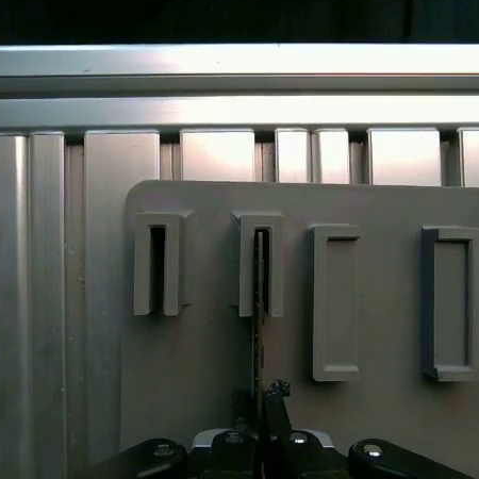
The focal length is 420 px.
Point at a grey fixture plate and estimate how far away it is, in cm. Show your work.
Location: (185, 361)
Opposite edges: (345, 449), (351, 185)
Size in the image = sqrt((351 - 345)^2 + (449 - 185)^2) = 264 px
True size: about 10.6 cm
Depth = focal length * true size / size in the image = 420 * 10.6 / 264 = 16.9 cm
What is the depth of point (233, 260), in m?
0.168
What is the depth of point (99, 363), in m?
0.171
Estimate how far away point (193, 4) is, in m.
0.992
